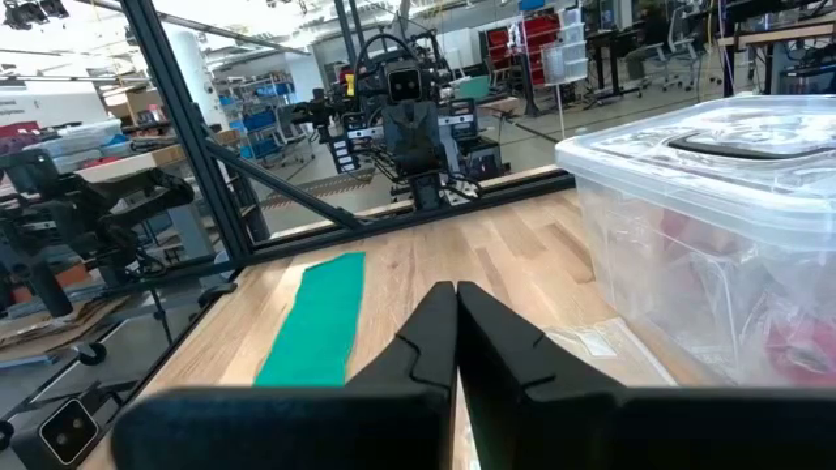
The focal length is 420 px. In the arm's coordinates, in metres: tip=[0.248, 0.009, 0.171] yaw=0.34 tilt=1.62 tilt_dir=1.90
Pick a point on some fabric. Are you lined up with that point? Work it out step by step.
Fabric: pixel (306, 360)
Where the gripper would land if lowered straight down: below the image
Gap right in the image ≈ -0.170 m
Gap up in the image ≈ 0.278 m
Image right, in the arm's axes = (cos(yaw), sin(yaw)) = (cos(0.34), sin(0.34)) = (0.943, 0.333)
Image up, in the arm's axes = (-sin(yaw), cos(yaw)) = (-0.333, 0.943)
Move = gap right · image right + gap up · image up = -0.170 · (0.943, 0.333) + 0.278 · (-0.333, 0.943) = (-0.253, 0.206) m
Goal = tip + move = (0.248, 0.009) + (-0.253, 0.206) = (-0.005, 0.215) m
Length of the move = √((-0.253)² + 0.206²) = 0.326 m
Lined up (within 0.02 m)? 0.326 ≥ 0.02, so no
